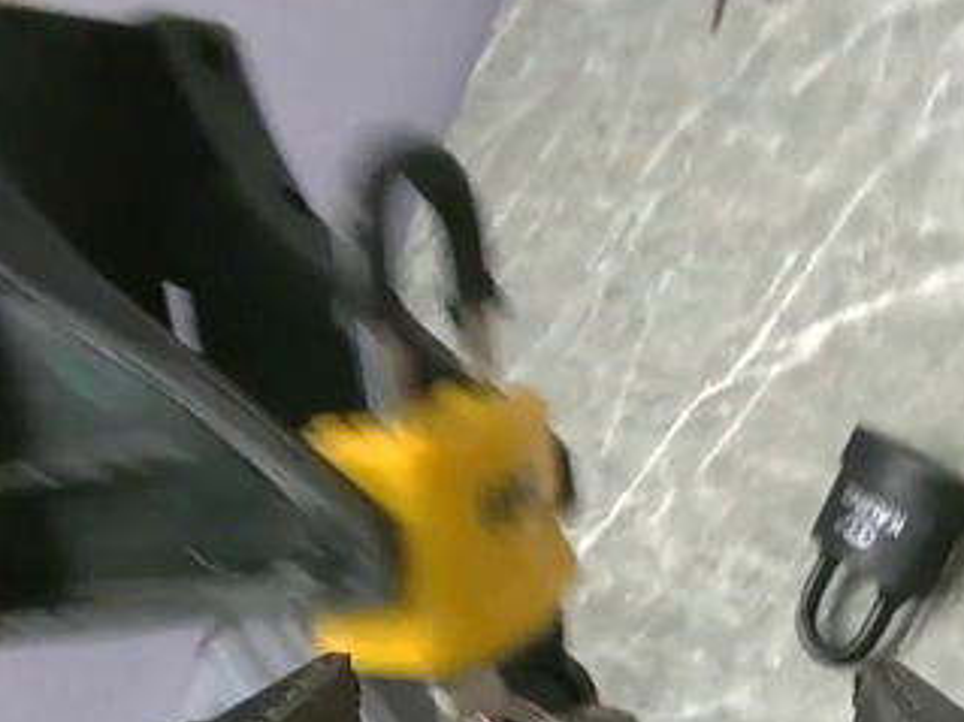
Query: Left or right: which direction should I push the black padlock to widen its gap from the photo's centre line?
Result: Right.
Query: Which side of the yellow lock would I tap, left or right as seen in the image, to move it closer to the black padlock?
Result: Left.
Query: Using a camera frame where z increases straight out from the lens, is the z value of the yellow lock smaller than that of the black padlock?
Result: Yes.
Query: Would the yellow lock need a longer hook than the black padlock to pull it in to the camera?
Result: No.
